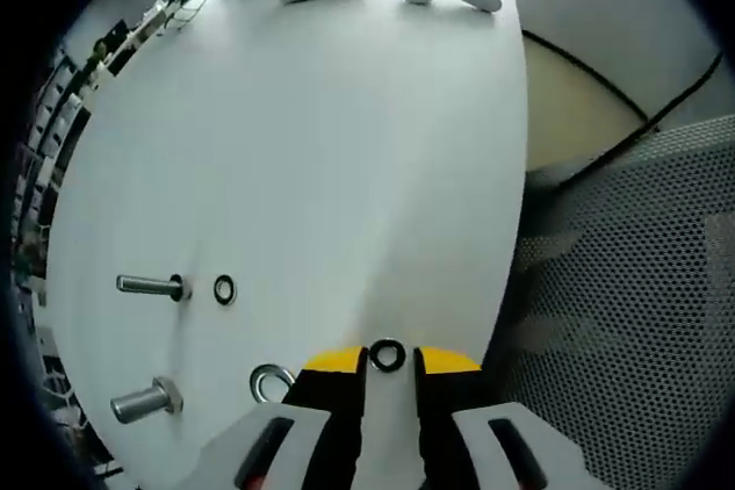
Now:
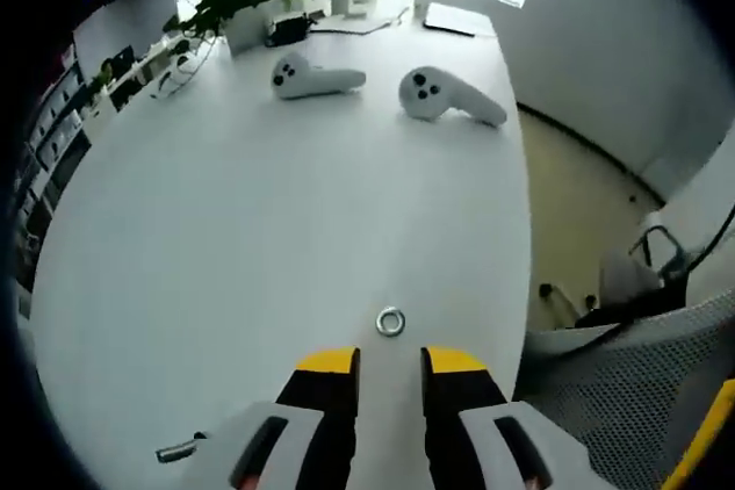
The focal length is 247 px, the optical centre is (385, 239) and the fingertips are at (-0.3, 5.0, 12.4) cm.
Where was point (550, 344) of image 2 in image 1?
[547, 177]
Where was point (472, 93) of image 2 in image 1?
out of view
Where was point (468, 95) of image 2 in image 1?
out of view
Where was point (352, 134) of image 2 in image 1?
[353, 26]
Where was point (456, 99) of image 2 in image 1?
out of view
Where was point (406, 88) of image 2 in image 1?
out of view
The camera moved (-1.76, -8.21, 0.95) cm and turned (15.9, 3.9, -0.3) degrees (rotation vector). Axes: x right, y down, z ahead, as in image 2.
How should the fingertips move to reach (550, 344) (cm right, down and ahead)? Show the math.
Match in image 1: (547, 177)
Lens distortion: too large to triangulate
Estimated depth ≈ 14.2 cm
Right of the camera ≈ 12.4 cm
Down from the camera ≈ 7.9 cm
Offset = (right, down, depth) - fingertips = (12.4, 7.9, 14.2) - (-0.3, 5.0, 12.4) = (12.7, 2.9, 1.8) cm
Between the fingers? no
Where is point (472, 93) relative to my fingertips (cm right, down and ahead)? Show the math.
Match in image 1: out of view, so can't triangulate
Estimated depth ≈ 23.0 cm
Right of the camera ≈ 9.7 cm
Down from the camera ≈ -16.4 cm
Offset = (right, down, depth) - fingertips = (9.7, -16.4, 23.0) - (-0.3, 5.0, 12.4) = (10.0, -21.4, 10.6) cm
Between the fingers? no
